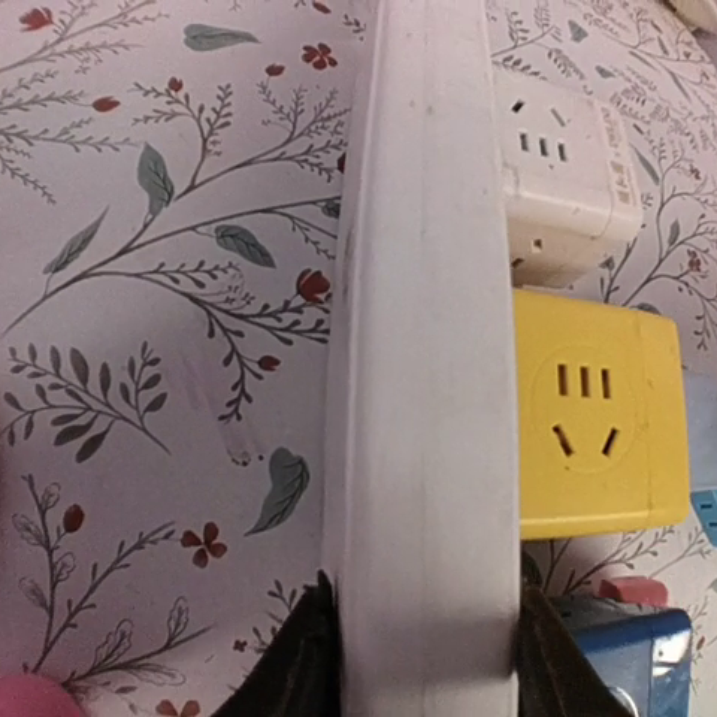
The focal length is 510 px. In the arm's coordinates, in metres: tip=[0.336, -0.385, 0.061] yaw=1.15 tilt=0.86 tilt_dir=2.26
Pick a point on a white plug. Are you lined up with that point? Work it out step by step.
White plug: pixel (572, 200)
Where the gripper would land if it went straight down: (423, 610)
Error right in the image ~ 0.045 m
Error up in the image ~ 0.103 m
Image right, in the arm's axes = (cos(yaw), sin(yaw)) = (cos(1.15), sin(1.15)) = (0.408, 0.913)
Image up, in the arm's axes = (-sin(yaw), cos(yaw)) = (-0.913, 0.408)
Move = error right * image right + error up * image up = 0.045 * (0.408, 0.913) + 0.103 * (-0.913, 0.408) = (-0.076, 0.083) m
Target = tip + move = (0.336, -0.385) + (-0.076, 0.083) = (0.260, -0.302) m
Distance to move = sqrt((-0.076)**2 + 0.083**2) = 0.113 m
Lined up (within 0.02 m)? 0.113 >= 0.02, so no
